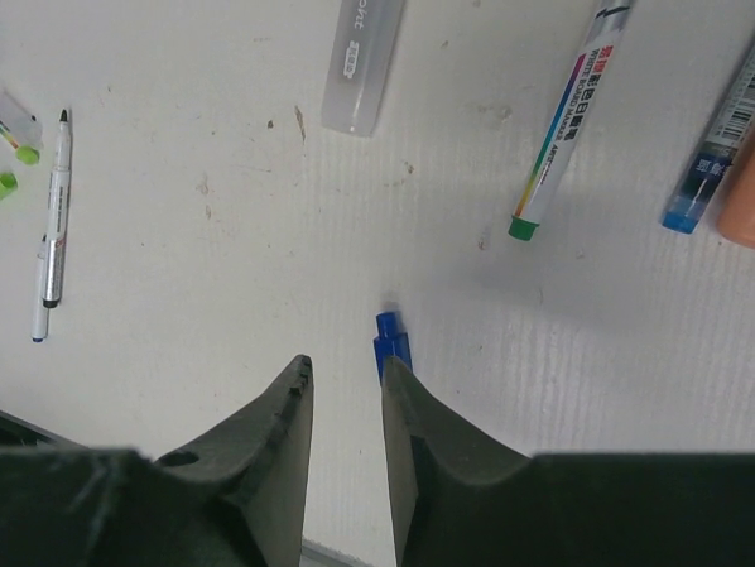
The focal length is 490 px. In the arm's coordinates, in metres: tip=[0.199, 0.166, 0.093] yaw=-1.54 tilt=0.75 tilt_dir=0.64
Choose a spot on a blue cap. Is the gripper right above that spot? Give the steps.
Blue cap: at (390, 342)
Going straight down, the gripper lands at: (431, 303)
Gap right in the picture ~ -0.015 m
Gap up in the picture ~ -0.018 m
Picture right, in the arm's axes = (cos(yaw), sin(yaw)) = (cos(-1.54), sin(-1.54)) = (0.031, -1.000)
Picture up, in the arm's axes = (-sin(yaw), cos(yaw)) = (1.000, 0.031)
Move = gap right * picture right + gap up * picture up = -0.015 * (0.031, -1.000) + (-0.018) * (1.000, 0.031) = (-0.018, 0.014) m
New position = tip + move = (0.199, 0.166) + (-0.018, 0.014) = (0.181, 0.180) m
Distance to move = sqrt((-0.018)**2 + 0.014**2) = 0.023 m
Lined up (within 0.02 m)? 0.023 >= 0.02, so no
